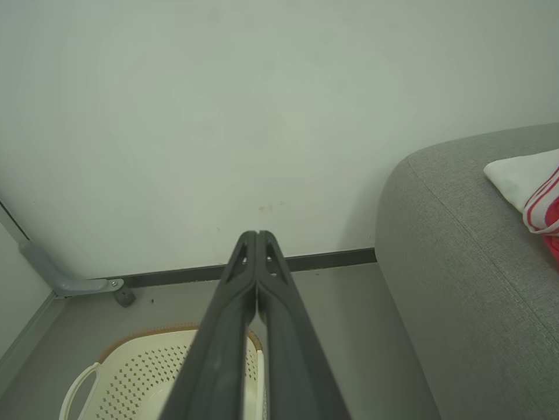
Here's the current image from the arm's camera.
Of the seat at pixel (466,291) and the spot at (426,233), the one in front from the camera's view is the seat at pixel (466,291).
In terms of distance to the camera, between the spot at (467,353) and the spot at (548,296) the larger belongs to the spot at (467,353).
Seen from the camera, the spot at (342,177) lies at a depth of 607 millimetres.
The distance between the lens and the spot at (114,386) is 465 millimetres.
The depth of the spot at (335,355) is 547 millimetres.
